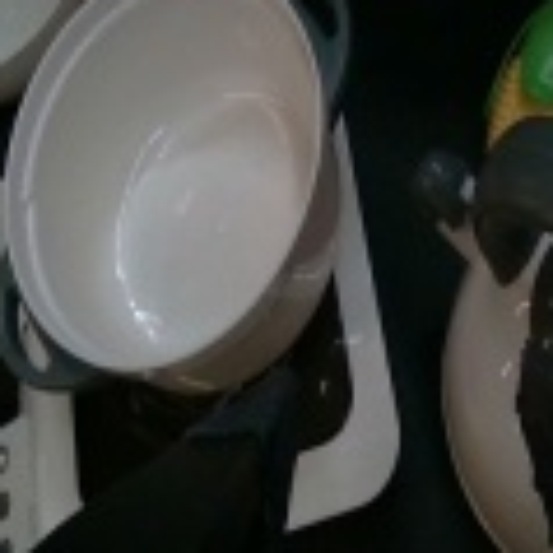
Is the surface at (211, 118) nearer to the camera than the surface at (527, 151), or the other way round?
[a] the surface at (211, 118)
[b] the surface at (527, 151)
b
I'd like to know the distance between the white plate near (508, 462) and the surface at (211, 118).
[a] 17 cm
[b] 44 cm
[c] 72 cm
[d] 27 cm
a
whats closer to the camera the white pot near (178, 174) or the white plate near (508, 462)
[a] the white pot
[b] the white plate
b
